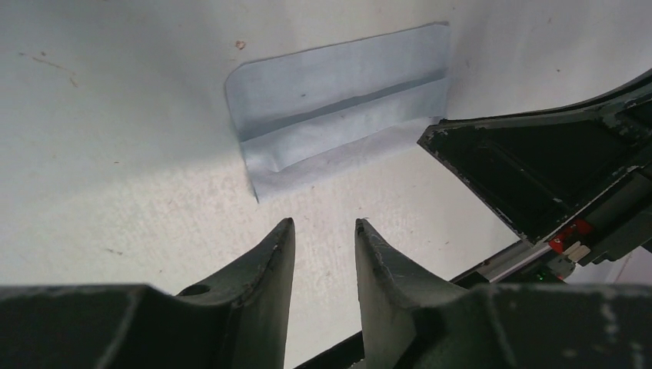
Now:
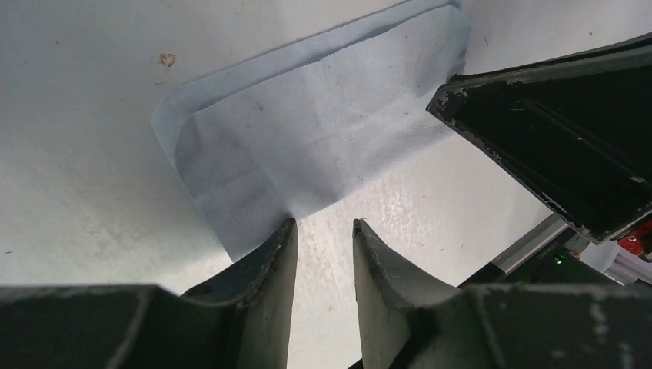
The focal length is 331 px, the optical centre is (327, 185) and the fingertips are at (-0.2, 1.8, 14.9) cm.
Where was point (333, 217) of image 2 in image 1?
[338, 187]
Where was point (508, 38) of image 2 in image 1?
[487, 65]
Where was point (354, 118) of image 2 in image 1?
[365, 118]
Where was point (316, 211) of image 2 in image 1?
[325, 178]
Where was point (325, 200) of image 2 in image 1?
[334, 169]
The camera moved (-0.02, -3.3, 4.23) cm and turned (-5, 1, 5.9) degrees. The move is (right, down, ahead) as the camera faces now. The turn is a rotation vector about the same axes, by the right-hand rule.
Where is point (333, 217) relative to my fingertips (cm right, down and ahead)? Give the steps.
Match in image 1: (338, 187)
Lens distortion: small
Without the rotation = (338, 187) rotated by (5, -1, -5.9) degrees = (331, 157)
Shift in y = 157 − 217 = -60 px
Pixels from centre = 157 − 185 = -28 px
Depth = (focal length × move down − pixels from centre × move ahead) ÷ shift = (331 × (-3.3) − (-28) × 4.23) ÷ (-60) = (-1092.3 − (-118.44)) ÷ (-60) = -973.86 ÷ (-60) = 16.2 cm
Right of the camera = (x − centre x) × depth ÷ focal length = (333 − 327) × 16.2 ÷ 331 = 0.3 cm
Down from the camera = (y − centre y) × depth ÷ focal length = (217 − 185) × 16.2 ÷ 331 = 1.6 cm
From the fingertips = (right, down, depth) − fingertips = (0.3, 1.6, 16.2) − (-0.2, 1.8, 14.9) = (0.5, -0.2, 1.3) cm
Would closing now pinch that exact spot? maybe
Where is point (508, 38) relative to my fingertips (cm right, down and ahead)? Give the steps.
Match in image 1: (487, 65)
Lens distortion: small
Without the rotation = (487, 65) rotated by (5, -1, -5.9) degrees = (471, 16)
Shift in x = 471 − 508 = -37 px
Pixels from centre = 471 − 327 = 144 px
Depth = (focal length × move right − pixels from centre × move ahead) ÷ shift = (331 × (-0.02) − 144 × 4.23) ÷ (-37) = (-6.62 − 609.12) ÷ (-37) = -615.74 ÷ (-37) = 16.6 cm
Right of the camera ≈ 9.2 cm
Down from the camera ≈ -7.5 cm
From the fingertips = (right, down, depth) − fingertips = (9.2, -7.5, 16.6) − (-0.2, 1.8, 14.9) = (9.4, -9.3, 1.7) cm
Would closing now pinch that exact spot? no
